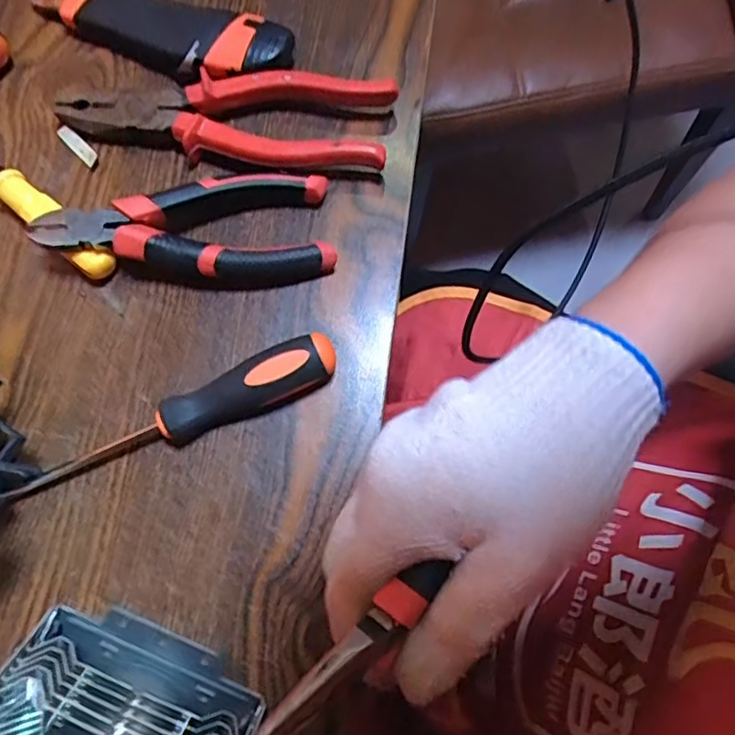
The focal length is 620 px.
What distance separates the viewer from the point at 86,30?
376mm

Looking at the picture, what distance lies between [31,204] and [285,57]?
17.0 cm

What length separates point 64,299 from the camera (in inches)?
13.60

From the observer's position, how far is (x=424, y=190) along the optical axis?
104.3 centimetres

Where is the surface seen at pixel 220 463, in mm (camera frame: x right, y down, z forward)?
(-77, 51, 325)

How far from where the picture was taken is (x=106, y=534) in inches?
12.49

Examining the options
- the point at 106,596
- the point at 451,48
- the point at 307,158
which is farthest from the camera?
the point at 451,48

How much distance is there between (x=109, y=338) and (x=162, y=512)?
10.0cm

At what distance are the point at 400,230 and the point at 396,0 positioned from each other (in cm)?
16.6

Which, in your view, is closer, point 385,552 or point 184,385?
point 385,552

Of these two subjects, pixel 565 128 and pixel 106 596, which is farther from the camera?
pixel 565 128

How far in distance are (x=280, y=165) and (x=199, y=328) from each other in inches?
4.04

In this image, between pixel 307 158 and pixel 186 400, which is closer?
pixel 186 400

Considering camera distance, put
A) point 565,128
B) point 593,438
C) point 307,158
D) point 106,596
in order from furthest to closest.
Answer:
point 565,128 → point 307,158 → point 106,596 → point 593,438

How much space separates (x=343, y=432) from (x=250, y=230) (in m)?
0.129

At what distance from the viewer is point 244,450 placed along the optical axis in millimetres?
327

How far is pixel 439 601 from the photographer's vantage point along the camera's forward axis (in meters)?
0.226

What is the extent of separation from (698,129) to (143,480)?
801 mm

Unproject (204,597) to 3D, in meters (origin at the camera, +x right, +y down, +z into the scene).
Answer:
(-0.082, 0.116, 0.310)

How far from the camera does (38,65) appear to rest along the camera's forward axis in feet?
1.249

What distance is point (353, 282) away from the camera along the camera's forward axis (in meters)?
0.349

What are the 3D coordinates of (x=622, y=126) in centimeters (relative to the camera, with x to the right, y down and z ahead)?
(31.5, -29.8, 76.2)

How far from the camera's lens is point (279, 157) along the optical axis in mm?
341
